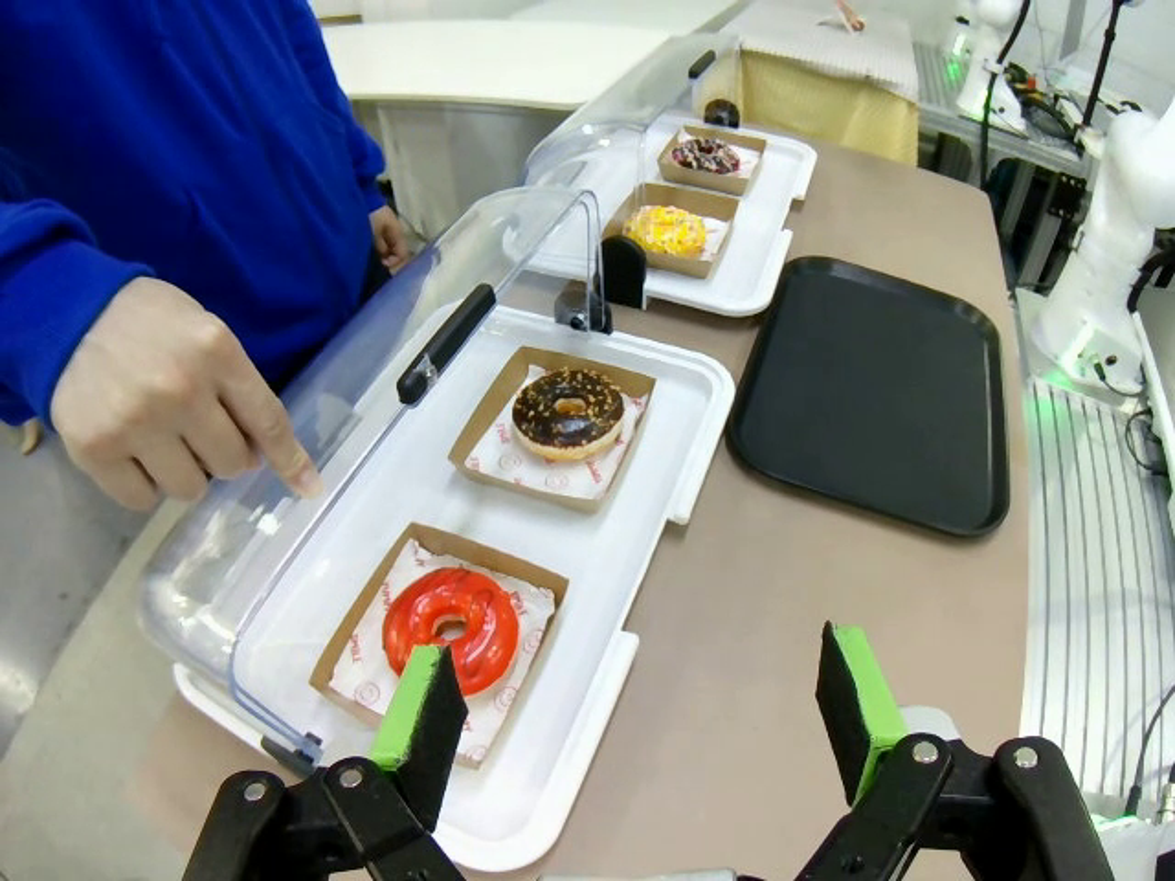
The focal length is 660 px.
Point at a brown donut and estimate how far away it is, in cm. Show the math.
Position in the image: (570, 412)
Edges: (513, 413), (623, 413)
Span in pixels = 623 - 513 = 110 px
True span ≈ 9.2 cm
Distance from the camera = focal length * true span / span in pixels = 660 * 9.2 / 110 = 55.2 cm
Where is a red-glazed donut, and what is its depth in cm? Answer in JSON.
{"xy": [450, 595], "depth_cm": 43.4}
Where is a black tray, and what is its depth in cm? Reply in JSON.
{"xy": [871, 390], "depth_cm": 60.7}
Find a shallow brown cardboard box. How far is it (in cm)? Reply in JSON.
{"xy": [634, 384], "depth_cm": 58.0}
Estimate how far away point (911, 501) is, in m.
0.52
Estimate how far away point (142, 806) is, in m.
0.37
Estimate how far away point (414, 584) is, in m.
0.44
